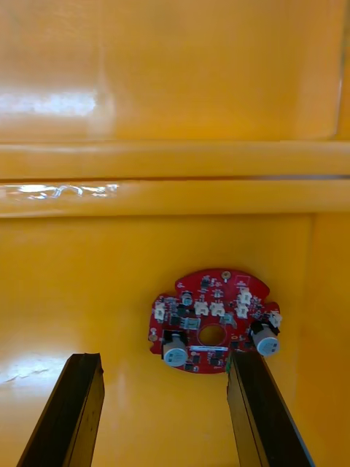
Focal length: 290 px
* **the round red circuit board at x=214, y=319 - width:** 0.090 m
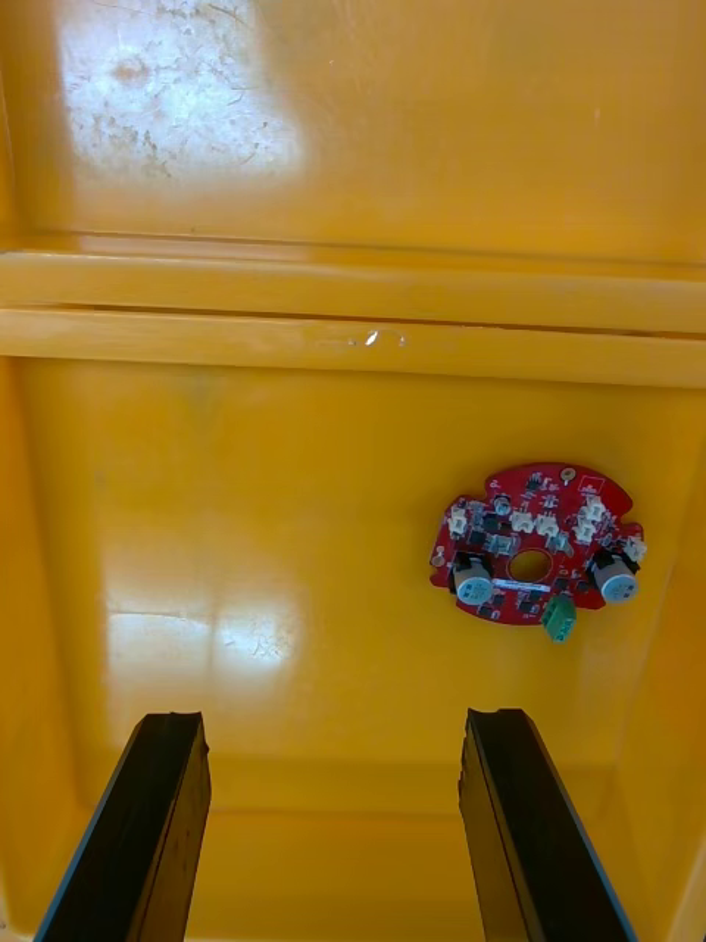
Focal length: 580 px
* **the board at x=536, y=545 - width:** 0.087 m
